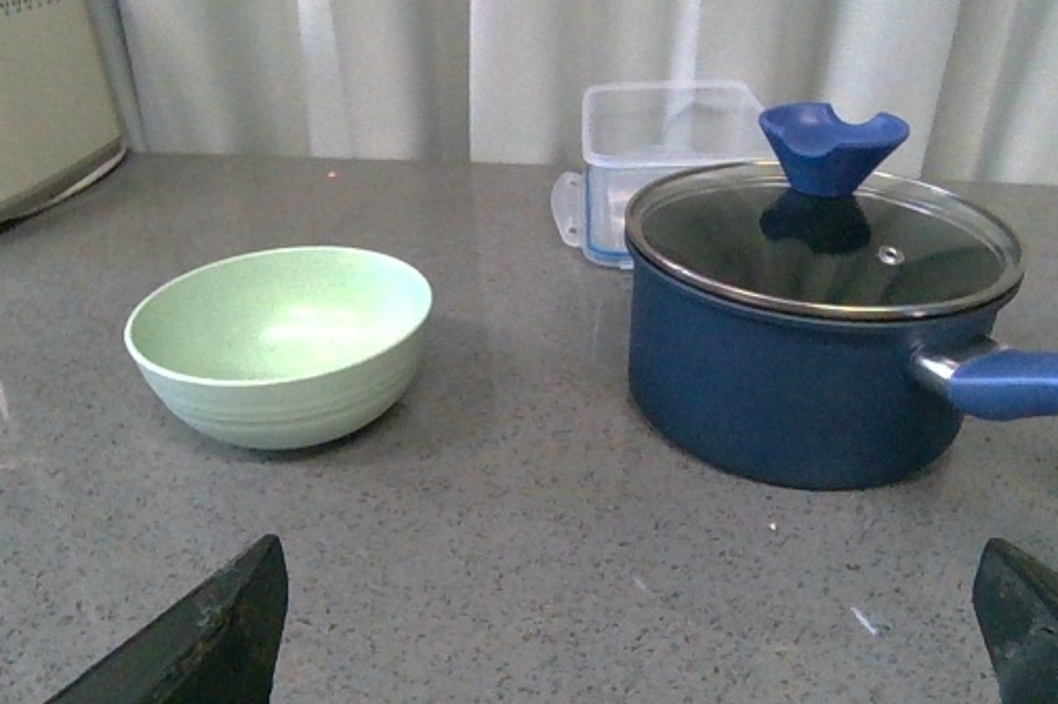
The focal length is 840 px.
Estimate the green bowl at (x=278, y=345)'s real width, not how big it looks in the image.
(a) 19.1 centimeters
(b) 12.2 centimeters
b
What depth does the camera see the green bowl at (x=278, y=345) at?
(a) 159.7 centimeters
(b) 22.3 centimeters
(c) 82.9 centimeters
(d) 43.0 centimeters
d
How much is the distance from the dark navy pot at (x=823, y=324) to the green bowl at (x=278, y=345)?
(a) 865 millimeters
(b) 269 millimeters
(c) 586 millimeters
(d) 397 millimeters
b
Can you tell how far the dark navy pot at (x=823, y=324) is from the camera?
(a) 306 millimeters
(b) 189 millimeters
a
